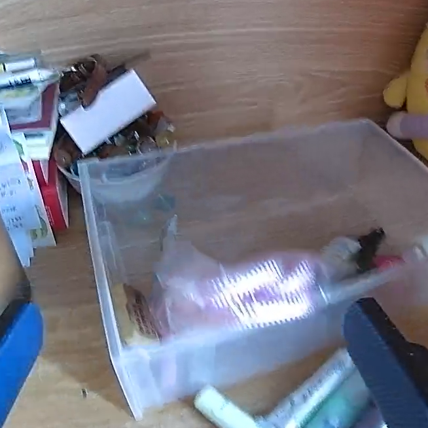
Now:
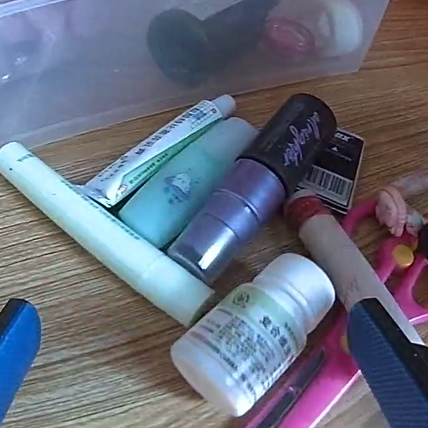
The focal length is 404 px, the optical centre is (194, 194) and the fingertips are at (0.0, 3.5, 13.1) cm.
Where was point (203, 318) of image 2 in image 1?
out of view
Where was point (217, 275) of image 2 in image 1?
out of view
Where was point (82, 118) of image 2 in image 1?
[252, 365]
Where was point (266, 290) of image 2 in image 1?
out of view
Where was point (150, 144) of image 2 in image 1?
[311, 393]
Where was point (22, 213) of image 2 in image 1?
out of view
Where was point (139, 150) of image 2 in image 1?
[302, 397]
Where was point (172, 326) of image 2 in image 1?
out of view
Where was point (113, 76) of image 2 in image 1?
[276, 339]
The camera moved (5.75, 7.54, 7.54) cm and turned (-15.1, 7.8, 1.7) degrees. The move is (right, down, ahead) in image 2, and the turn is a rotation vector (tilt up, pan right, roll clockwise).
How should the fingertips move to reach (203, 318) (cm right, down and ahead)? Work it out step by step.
Match in image 1: out of view, so can't triangulate
Depth ≈ 11.0 cm
Right of the camera = (x - centre x) * depth / focal length = (203 - 194) * 11.0 / 404 = 0.2 cm
Down from the camera = (y - centre y) * depth / focal length = (318 - 194) * 11.0 / 404 = 3.4 cm
Offset = (right, down, depth) - fingertips = (0.2, 3.4, 11.0) - (0.0, 3.5, 13.1) = (0.2, -0.1, -2.1) cm
Would the fingertips close on that exact spot? yes
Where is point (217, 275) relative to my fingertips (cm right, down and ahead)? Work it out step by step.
Match in image 1: out of view, so can't triangulate
Depth ≈ 13.4 cm
Right of the camera = (x - centre x) * depth / focal length = (217 - 194) * 13.4 / 404 = 0.8 cm
Down from the camera = (y - centre y) * depth / focal length = (275 - 194) * 13.4 / 404 = 2.7 cm
Offset = (right, down, depth) - fingertips = (0.8, 2.7, 13.4) - (0.0, 3.5, 13.1) = (0.8, -0.8, 0.3) cm
Would the fingertips close on that exact spot? maybe
